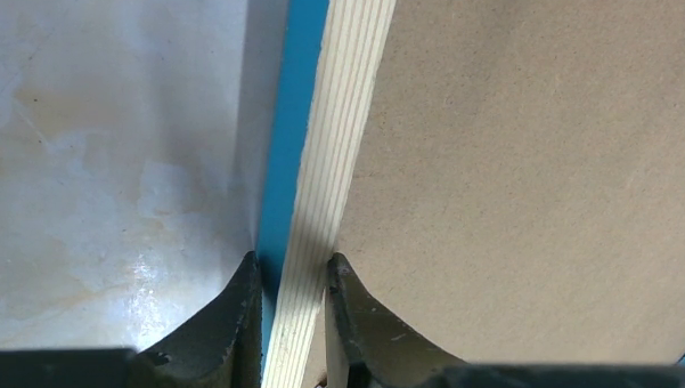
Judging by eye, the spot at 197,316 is 4 inches from the camera.
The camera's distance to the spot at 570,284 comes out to 9 inches.
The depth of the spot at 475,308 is 8 inches.
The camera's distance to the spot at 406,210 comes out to 6 inches.
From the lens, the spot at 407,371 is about 3 inches away.
